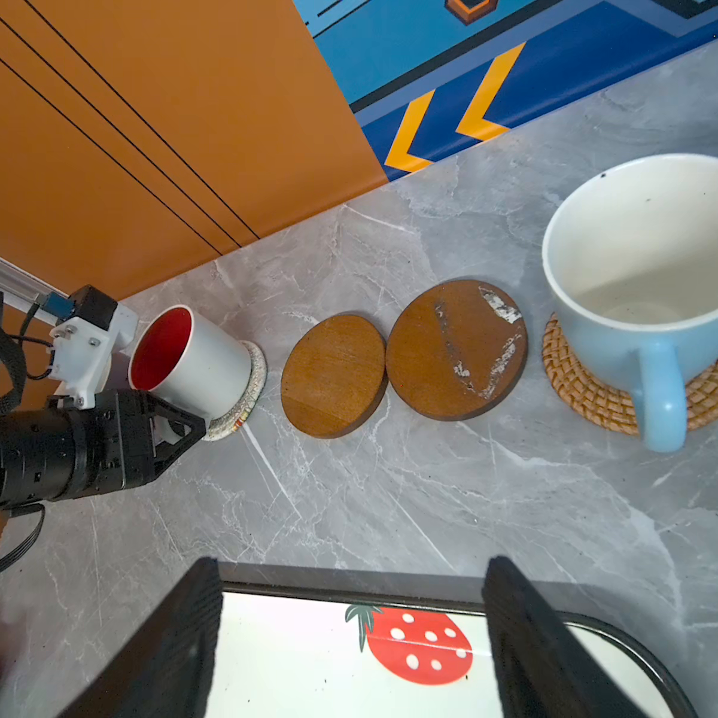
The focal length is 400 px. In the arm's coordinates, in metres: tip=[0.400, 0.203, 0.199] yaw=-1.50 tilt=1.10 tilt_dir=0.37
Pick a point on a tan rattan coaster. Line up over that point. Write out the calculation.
Tan rattan coaster: pixel (717, 392)
Spot straight below the gripper: (516, 596)
Error right in the picture ≈ 0.126 m
Error up in the picture ≈ 0.088 m
Picture right, in the arm's axes = (cos(yaw), sin(yaw)) = (cos(-1.50), sin(-1.50)) = (0.071, -0.997)
Picture up, in the arm's axes = (-sin(yaw), cos(yaw)) = (0.997, 0.071)
Move = error right × picture right + error up × picture up = 0.126 × (0.071, -0.997) + 0.088 × (0.997, 0.071) = (0.097, -0.119) m
Target = tip + move = (0.400, 0.203) + (0.097, -0.119) = (0.497, 0.084) m
Length of the move = √(0.097² + (-0.119)²) = 0.154 m
Lined up before moving (within 0.02 m)? 0.154 ≥ 0.02, so no
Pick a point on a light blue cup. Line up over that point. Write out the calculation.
Light blue cup: pixel (654, 267)
Spot straight below the gripper: (516, 596)
Error right in the picture ≈ 0.113 m
Error up in the picture ≈ 0.144 m
Picture right, in the arm's axes = (cos(yaw), sin(yaw)) = (cos(-1.50), sin(-1.50)) = (0.071, -0.997)
Picture up, in the arm's axes = (-sin(yaw), cos(yaw)) = (0.997, 0.071)
Move = error right × picture right + error up × picture up = 0.113 × (0.071, -0.997) + 0.144 × (0.997, 0.071) = (0.152, -0.102) m
Target = tip + move = (0.400, 0.203) + (0.152, -0.102) = (0.552, 0.101) m
Length of the move = √(0.152² + (-0.102)²) = 0.183 m
Lined up before moving (within 0.02 m)? 0.183 ≥ 0.02, so no
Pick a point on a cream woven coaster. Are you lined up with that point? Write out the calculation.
Cream woven coaster: pixel (253, 385)
Spot straight below the gripper: (516, 596)
Error right in the picture ≈ -0.218 m
Error up in the picture ≈ 0.178 m
Picture right, in the arm's axes = (cos(yaw), sin(yaw)) = (cos(-1.50), sin(-1.50)) = (0.071, -0.997)
Picture up, in the arm's axes = (-sin(yaw), cos(yaw)) = (0.997, 0.071)
Move = error right × picture right + error up × picture up = -0.218 × (0.071, -0.997) + 0.178 × (0.997, 0.071) = (0.162, 0.230) m
Target = tip + move = (0.400, 0.203) + (0.162, 0.230) = (0.562, 0.433) m
Length of the move = √(0.162² + 0.230²) = 0.281 m
Lined up (within 0.02 m)? 0.281 ≥ 0.02, so no
